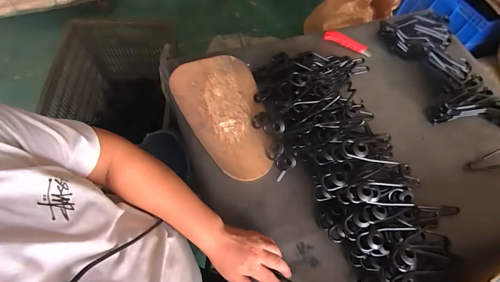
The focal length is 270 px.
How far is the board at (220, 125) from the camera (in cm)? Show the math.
Endpoints: (199, 59), (259, 178)
Actual size ≈ 33.2 cm
Size in the image = √((259 - 199)² + (178 - 59)²) = 133 px
Distance = focal length × actual size / size in the image = 270 × 33.2 / 133 = 67.4 cm
